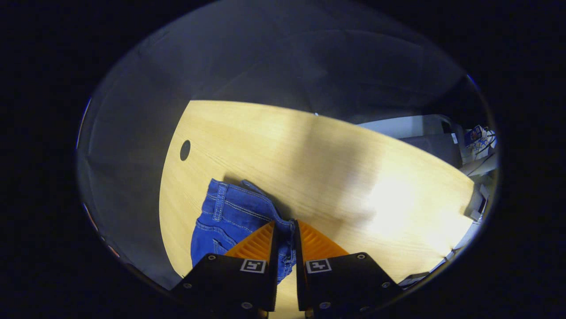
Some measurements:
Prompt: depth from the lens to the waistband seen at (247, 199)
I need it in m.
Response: roughly 0.16 metres

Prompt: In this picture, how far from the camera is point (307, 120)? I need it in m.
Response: roughly 0.17 metres

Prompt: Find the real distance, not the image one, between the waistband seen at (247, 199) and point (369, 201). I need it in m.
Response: roughly 0.13 metres

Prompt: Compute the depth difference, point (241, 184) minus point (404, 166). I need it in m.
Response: roughly 0.07 metres

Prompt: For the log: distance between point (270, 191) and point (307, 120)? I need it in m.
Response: roughly 0.11 metres

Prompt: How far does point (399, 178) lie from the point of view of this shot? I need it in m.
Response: roughly 0.11 metres

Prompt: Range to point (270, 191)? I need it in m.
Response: roughly 0.17 metres

